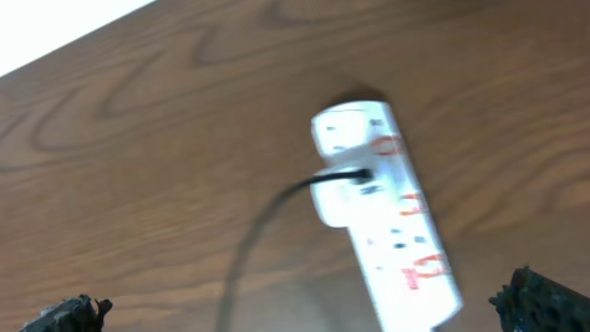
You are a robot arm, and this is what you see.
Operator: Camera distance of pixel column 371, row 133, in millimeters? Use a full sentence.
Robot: Pixel column 371, row 133 sits 364 mm from the camera.
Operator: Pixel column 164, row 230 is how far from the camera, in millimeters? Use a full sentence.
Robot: The estimated depth of pixel column 164, row 230 from the camera is 434 mm.
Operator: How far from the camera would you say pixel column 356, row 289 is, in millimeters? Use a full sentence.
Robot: Pixel column 356, row 289 has a depth from the camera of 377 mm.
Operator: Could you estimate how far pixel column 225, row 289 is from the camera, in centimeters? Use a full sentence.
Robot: Looking through the camera, pixel column 225, row 289 is about 40.9 cm away.
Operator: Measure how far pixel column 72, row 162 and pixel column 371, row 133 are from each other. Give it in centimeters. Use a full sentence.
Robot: The 3D distance between pixel column 72, row 162 and pixel column 371, row 133 comes to 35.3 cm.
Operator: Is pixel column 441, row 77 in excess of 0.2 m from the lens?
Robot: yes
